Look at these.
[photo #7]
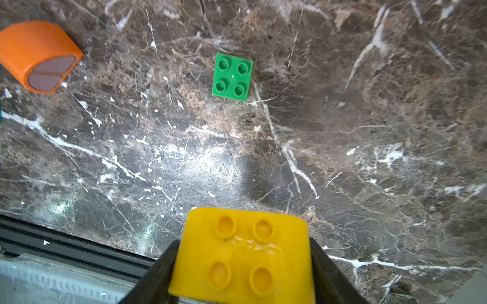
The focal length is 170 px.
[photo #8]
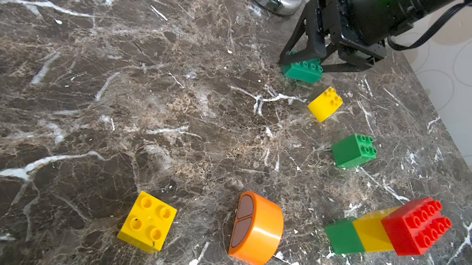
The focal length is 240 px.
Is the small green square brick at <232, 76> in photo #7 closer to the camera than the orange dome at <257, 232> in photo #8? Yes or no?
yes
